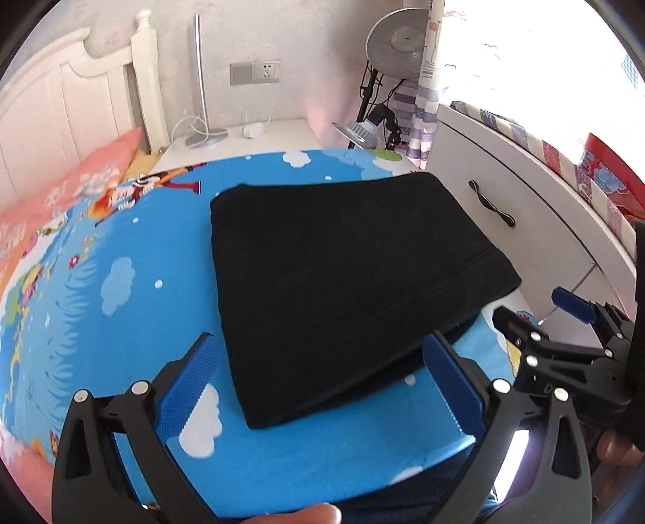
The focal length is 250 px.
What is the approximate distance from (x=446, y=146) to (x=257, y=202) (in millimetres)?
404

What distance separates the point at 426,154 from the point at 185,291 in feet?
2.09

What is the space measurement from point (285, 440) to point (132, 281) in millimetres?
286

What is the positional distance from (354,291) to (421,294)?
6.1 centimetres

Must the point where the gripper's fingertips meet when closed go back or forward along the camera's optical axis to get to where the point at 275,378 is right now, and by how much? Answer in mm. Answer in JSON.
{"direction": "forward", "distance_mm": 48}

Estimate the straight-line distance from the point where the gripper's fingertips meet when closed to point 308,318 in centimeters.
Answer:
7.8

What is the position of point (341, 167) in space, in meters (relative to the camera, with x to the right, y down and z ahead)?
(0.042, -0.206, 0.497)

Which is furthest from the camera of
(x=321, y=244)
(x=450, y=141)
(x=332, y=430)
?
(x=450, y=141)

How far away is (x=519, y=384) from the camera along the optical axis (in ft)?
0.28

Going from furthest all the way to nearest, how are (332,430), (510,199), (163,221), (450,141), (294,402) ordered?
1. (450,141)
2. (163,221)
3. (510,199)
4. (332,430)
5. (294,402)

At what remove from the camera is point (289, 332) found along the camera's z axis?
0.20 metres

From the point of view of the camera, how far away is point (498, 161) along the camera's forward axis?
0.31 m

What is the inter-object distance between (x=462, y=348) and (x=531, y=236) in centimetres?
21.1

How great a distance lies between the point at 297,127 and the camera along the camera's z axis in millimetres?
770

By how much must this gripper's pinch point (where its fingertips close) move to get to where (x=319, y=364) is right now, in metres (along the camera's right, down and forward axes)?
(-0.002, 0.042, 0.050)

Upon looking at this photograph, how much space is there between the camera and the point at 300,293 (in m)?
0.23

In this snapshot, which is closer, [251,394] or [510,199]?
[251,394]

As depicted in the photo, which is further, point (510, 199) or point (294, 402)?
point (510, 199)

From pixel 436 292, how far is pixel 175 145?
90.3 cm

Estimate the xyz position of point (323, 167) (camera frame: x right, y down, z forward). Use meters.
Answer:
(0.005, -0.205, 0.493)

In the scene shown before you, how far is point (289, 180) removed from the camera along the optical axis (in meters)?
0.45

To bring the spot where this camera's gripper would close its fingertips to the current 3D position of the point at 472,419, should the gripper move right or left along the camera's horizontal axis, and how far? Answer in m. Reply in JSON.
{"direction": "right", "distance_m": 0.050}

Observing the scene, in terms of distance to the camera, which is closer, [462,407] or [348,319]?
[462,407]

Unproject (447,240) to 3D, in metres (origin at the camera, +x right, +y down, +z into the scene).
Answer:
(0.144, -0.028, 0.258)

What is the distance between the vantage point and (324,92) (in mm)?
780

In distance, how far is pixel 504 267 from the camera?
0.23 m

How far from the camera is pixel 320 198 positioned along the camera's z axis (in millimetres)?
302
